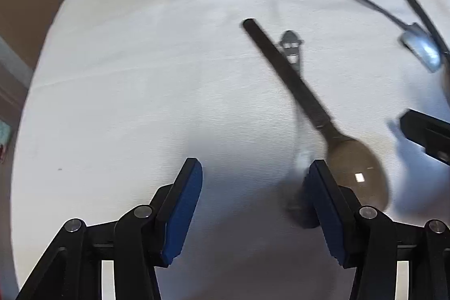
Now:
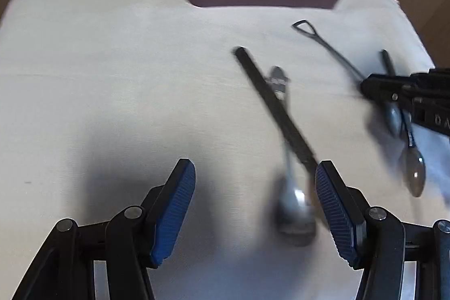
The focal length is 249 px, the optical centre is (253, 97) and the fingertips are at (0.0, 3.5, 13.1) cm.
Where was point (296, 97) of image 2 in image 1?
[310, 58]
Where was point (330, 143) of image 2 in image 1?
[352, 96]
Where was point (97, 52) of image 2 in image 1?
[117, 51]
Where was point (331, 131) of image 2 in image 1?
[354, 83]
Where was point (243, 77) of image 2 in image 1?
[252, 47]
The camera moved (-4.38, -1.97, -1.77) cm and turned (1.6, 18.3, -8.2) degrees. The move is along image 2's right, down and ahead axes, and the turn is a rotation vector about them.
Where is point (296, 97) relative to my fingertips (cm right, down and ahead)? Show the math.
In image 1: (310, 58)
Lens distortion: small
Without the rotation = (310, 58) rotated by (-1.6, -18.3, 8.2) degrees = (234, 69)
Shift in x = 234 - 296 = -62 px
Pixels from centre = 234 - 253 = -19 px
Depth = (focal length * move right - pixels from centre * move ahead) / shift = (249 * (-4.38) - (-19) * (-1.77)) / (-62) = (-1090.62 - 33.63) / (-62) = -1124.25 / (-62) = 18.1 cm
Right of the camera = (x - centre x) * depth / focal length = (296 - 253) * 18.1 / 249 = 3.1 cm
Down from the camera = (y - centre y) * depth / focal length = (97 - 97) * 18.1 / 249 = 0.0 cm
From the fingertips = (right, down, depth) - fingertips = (3.1, 0.0, 18.1) - (0.0, 3.5, 13.1) = (3.1, -3.5, 5.0) cm
Between the fingers? no
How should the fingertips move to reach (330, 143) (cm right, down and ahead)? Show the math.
In image 1: (352, 96)
Lens distortion: small
Without the rotation = (352, 96) rotated by (-1.6, -18.3, 8.2) degrees = (267, 111)
Shift in x = 267 - 330 = -63 px
Pixels from centre = 267 - 253 = 14 px
Depth = (focal length * move right - pixels from centre * move ahead) / shift = (249 * (-4.38) - 14 * (-1.77)) / (-63) = (-1090.62 - (-24.78)) / (-63) = -1065.84 / (-63) = 16.9 cm
Right of the camera ~ 5.5 cm
Down from the camera ~ 3.3 cm
From the fingertips = (right, down, depth) - fingertips = (5.5, 3.3, 16.9) - (0.0, 3.5, 13.1) = (5.5, -0.2, 3.8) cm
Between the fingers? no
